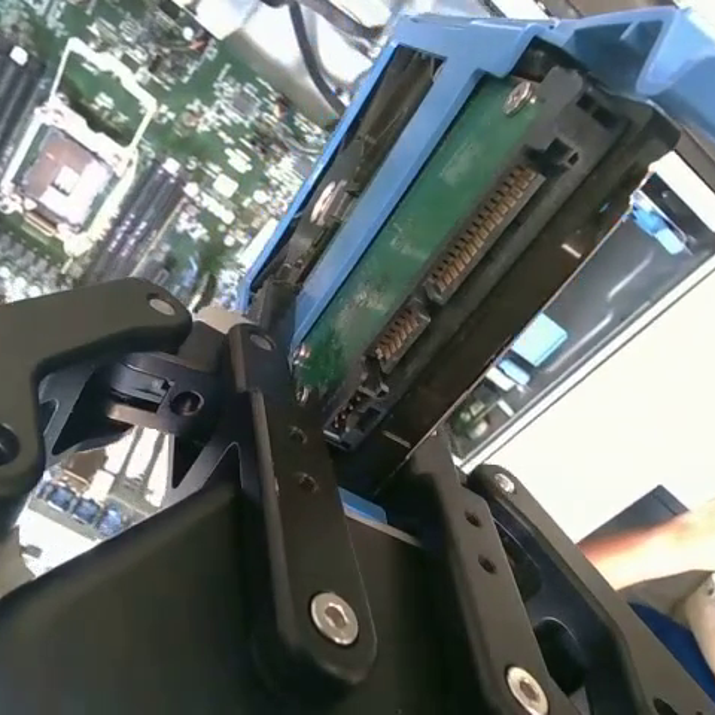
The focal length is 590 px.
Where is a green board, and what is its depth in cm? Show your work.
Location: (466, 164)
Endpoints: (311, 389), (502, 112)
Size in pixels = sqrt((502 - 311)**2 + (389 - 112)**2) = 336 px
Real size ~ 6.1 cm
Distance from the camera = focal length * real size / size in pixels = 590 * 6.1 / 336 = 10.7 cm
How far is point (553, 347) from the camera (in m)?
0.337
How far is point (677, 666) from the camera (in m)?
0.089
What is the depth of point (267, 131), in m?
0.420
